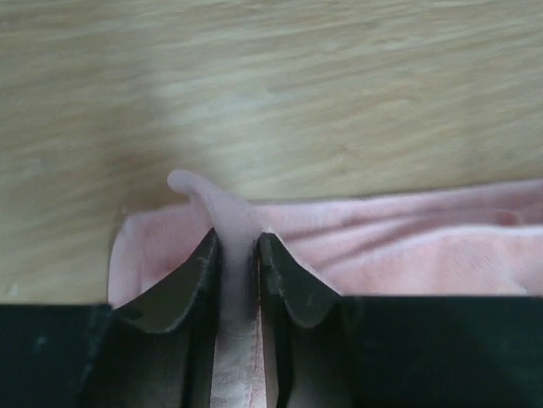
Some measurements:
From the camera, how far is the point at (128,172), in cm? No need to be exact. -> 17 cm
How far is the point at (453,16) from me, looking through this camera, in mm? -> 229 mm
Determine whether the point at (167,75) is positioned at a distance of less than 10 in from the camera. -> yep
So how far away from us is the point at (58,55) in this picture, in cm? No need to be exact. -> 15 cm
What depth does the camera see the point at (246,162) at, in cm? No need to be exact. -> 20 cm
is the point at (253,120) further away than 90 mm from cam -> yep
